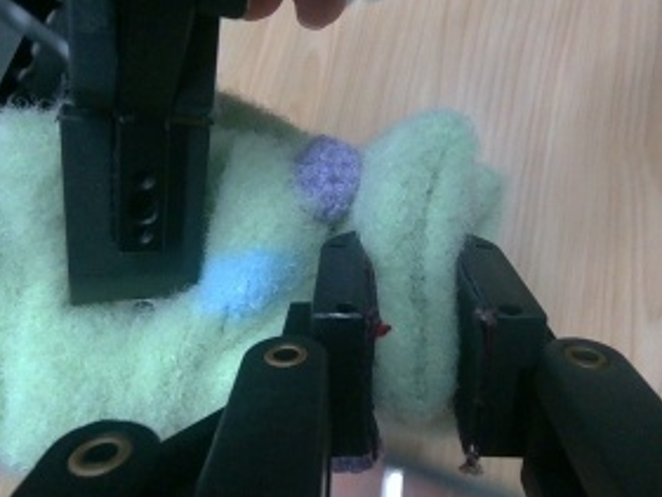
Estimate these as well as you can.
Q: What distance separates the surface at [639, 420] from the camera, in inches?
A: 2.2 in
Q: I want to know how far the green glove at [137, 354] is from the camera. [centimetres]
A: 9.6 cm
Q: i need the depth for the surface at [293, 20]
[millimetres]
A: 384 mm
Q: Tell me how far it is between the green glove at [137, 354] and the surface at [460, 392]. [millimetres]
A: 59 mm
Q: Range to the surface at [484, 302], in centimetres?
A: 7.4 cm
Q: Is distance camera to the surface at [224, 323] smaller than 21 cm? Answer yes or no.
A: Yes
